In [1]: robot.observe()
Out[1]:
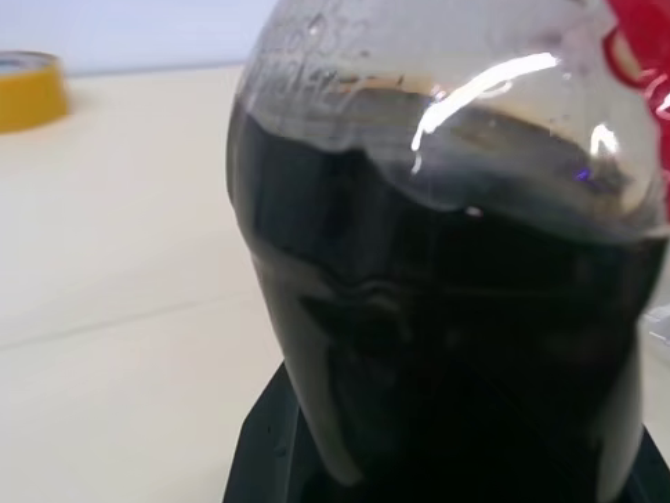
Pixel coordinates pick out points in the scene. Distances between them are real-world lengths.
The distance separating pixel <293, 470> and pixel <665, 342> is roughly 198 mm.
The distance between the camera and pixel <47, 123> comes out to 421 mm.
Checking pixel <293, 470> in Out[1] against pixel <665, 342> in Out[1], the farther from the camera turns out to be pixel <665, 342> in Out[1].
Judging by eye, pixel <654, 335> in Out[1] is 208 mm from the camera.
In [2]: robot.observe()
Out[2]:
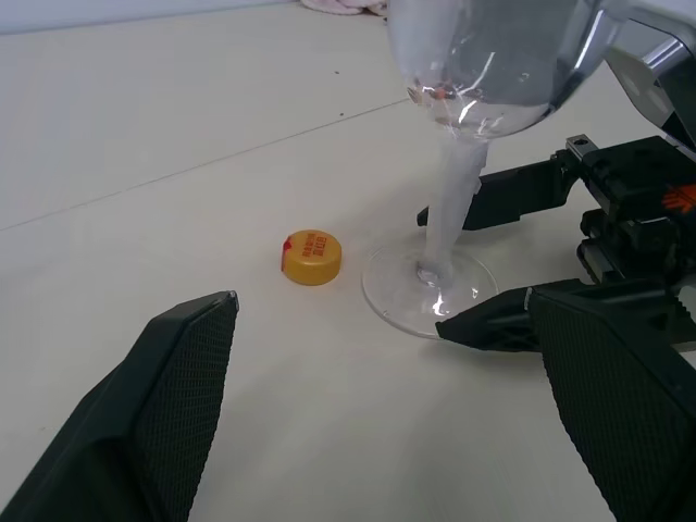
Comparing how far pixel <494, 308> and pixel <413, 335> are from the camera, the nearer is pixel <494, 308>.
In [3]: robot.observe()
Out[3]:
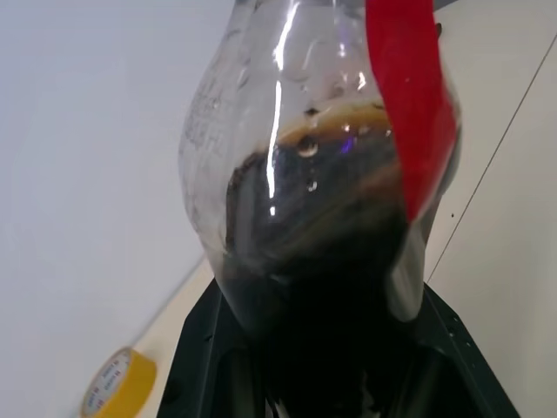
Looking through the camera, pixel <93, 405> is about 422 mm away.
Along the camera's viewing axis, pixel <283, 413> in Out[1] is 71 mm out.
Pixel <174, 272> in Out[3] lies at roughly 561 mm from the camera.
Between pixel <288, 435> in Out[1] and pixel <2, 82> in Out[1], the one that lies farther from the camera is pixel <2, 82> in Out[1].
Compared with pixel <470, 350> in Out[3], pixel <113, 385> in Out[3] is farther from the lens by 350 mm.
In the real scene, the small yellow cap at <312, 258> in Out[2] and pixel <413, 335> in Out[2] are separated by 60 mm, point to point.
